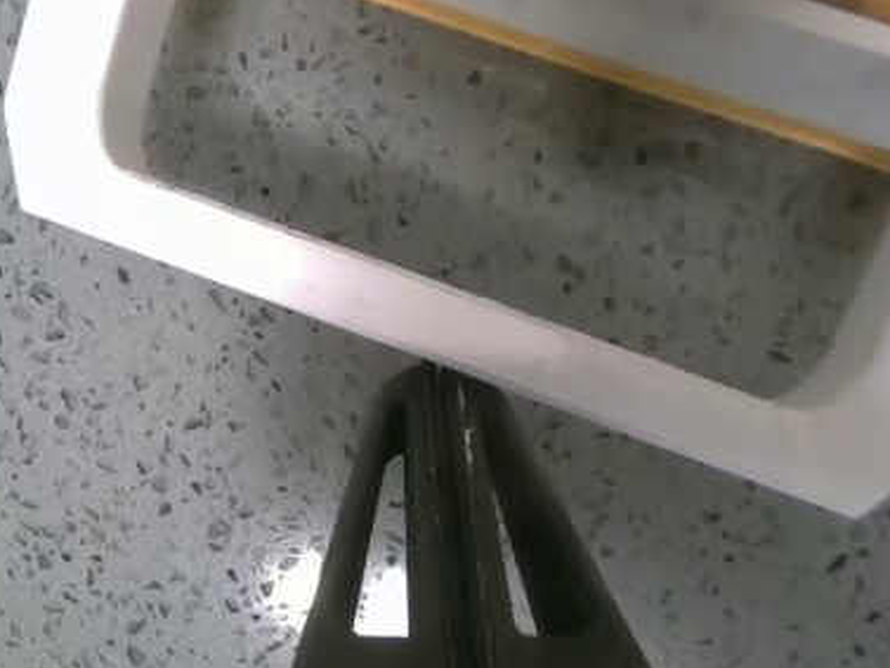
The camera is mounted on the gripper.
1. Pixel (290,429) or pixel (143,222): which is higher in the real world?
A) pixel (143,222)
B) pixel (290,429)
A)
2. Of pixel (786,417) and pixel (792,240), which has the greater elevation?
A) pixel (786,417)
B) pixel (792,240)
A)
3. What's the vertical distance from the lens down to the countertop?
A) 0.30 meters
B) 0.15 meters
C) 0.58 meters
B)
